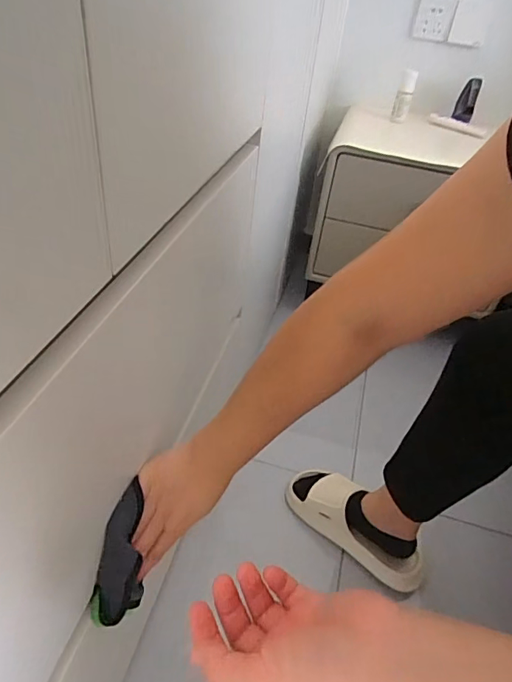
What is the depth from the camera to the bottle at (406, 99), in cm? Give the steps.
Edge pixels: (412, 69), (396, 122)
Physical size across the line of sight ~ 13.5 cm
Size in the image = sqrt((412 - 396)**2 + (122 - 69)**2) = 55 px
Focal length ~ 460 px
Depth = focal length * physical size / size in the image = 460 * 13.5 / 55 = 112.9 cm
